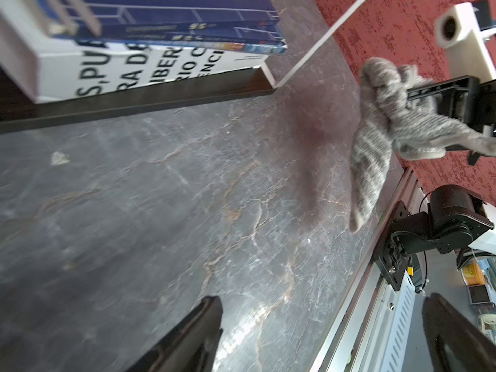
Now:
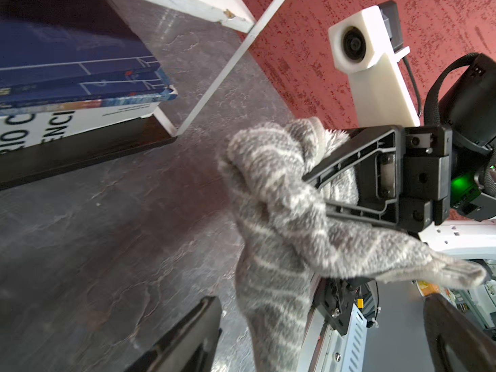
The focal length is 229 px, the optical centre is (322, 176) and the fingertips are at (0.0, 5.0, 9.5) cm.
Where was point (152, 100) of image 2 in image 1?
[269, 51]
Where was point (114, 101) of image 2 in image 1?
[249, 47]
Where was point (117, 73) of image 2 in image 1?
[255, 22]
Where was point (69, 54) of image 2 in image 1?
[231, 2]
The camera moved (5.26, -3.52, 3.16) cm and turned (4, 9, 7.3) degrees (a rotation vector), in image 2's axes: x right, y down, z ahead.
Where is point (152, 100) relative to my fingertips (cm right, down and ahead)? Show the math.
In image 1: (269, 51)
Lens distortion: small
Corrected for the turn = (269, 51) rotated by (-4, -9, -7.3) degrees = (217, 75)
Disparity in x = 217 - 152 = 65 px
Pixels from centre = 217 - 322 = -105 px
Depth = (focal length * move right - pixels from centre * move ahead) / disparity = (229 * 5.26 - (-105) * 3.16) / 65 = (1204.54 - (-331.8)) / 65 = 1536.34 / 65 = 23.6 cm
Right of the camera: about -17.6 cm
Down from the camera: about -7.3 cm
From the fingertips = (right, down, depth) - fingertips = (-17.6, -7.3, 23.6) - (0.0, 5.0, 9.5) = (-17.6, -12.3, 14.1) cm
Between the fingers? no
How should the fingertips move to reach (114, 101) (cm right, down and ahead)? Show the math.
In image 1: (249, 47)
Lens distortion: small
Corrected for the turn = (249, 47) rotated by (-4, -9, -7.3) degrees = (195, 72)
Disparity in x = 195 - 114 = 81 px
Pixels from centre = 195 - 322 = -127 px
Depth = (focal length * move right - pixels from centre * move ahead) / disparity = (229 * 5.26 - (-127) * 3.16) / 81 = (1204.54 - (-401.32)) / 81 = 1605.86 / 81 = 19.8 cm
Right of the camera: about -18.0 cm
Down from the camera: about -6.1 cm
From the fingertips = (right, down, depth) - fingertips = (-18.0, -6.1, 19.8) - (0.0, 5.0, 9.5) = (-18.0, -11.1, 10.3) cm
Between the fingers? no
